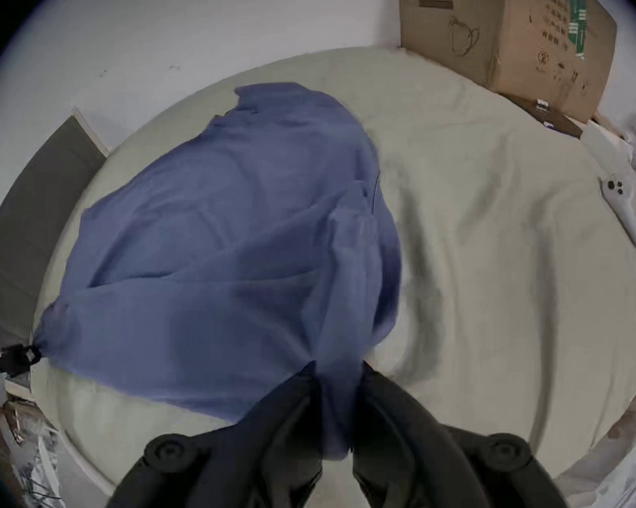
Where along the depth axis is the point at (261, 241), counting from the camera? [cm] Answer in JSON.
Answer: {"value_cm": 18.2}
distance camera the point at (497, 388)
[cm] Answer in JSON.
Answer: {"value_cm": 9.0}
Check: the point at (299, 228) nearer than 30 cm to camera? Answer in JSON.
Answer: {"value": true}
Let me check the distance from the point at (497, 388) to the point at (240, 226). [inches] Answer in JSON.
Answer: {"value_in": 9.5}
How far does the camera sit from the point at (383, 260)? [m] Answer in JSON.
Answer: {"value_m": 0.150}
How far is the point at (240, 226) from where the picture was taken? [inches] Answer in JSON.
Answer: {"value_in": 7.9}
